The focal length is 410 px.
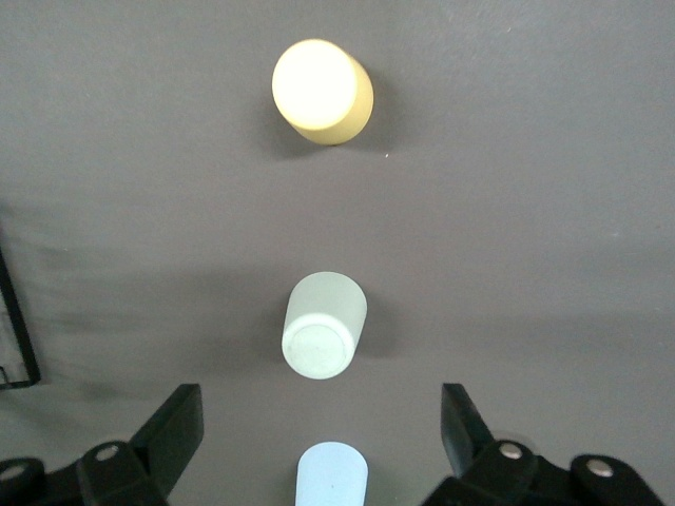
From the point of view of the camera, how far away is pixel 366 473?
438 mm

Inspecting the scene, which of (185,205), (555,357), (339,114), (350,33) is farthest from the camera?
(555,357)

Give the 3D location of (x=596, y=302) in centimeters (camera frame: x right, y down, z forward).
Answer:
(24.5, 4.6, 38.8)

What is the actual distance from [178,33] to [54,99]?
129 millimetres

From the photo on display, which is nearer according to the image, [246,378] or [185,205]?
[185,205]

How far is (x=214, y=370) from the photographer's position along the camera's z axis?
42.2cm

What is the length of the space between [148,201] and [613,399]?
1.641 feet

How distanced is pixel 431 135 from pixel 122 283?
0.326 meters

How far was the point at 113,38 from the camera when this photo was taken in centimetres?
34.6

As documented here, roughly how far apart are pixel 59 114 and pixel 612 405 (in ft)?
1.978

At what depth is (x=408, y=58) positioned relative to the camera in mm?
341

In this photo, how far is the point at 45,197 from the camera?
15.07 inches

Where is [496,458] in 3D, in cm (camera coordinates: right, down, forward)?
(3.9, 5.1, 10.2)

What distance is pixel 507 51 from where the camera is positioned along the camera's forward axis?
337mm

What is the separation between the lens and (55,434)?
44.8cm

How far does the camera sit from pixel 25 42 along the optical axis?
349 mm

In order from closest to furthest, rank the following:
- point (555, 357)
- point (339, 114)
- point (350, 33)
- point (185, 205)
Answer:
point (339, 114)
point (350, 33)
point (185, 205)
point (555, 357)

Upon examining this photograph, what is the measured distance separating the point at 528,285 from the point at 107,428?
0.468 metres

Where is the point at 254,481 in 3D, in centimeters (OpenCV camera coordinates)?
(-9.6, 25.4, 45.4)

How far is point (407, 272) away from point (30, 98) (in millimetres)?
376

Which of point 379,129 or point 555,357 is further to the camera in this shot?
point 555,357

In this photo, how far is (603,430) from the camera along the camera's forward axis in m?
0.422
